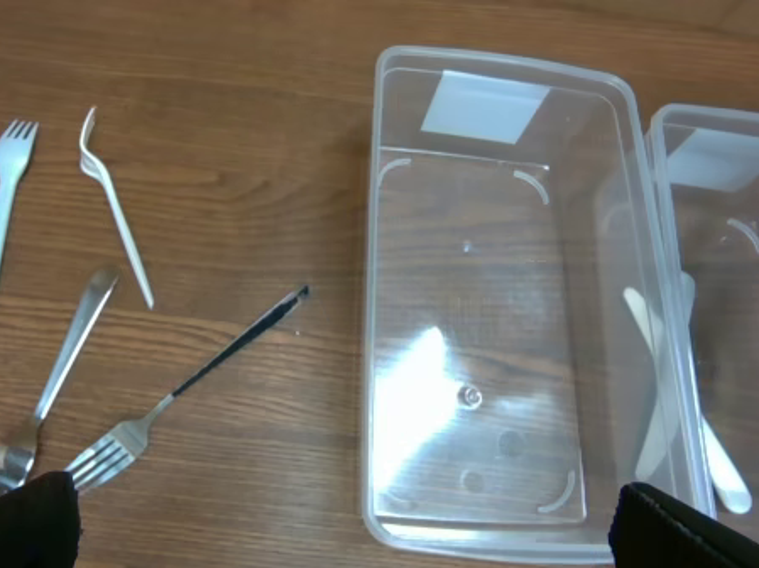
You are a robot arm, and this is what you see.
The thin white plastic fork at pixel (93, 166) lies to the gripper's left.
Straight-line range from the fingertips to the metal fork at pixel (10, 458): 32.7 centimetres.
The forward offset of the thin white plastic fork at pixel (93, 166) from the gripper's fingertips along the gripper's axis is 34.9 centimetres.
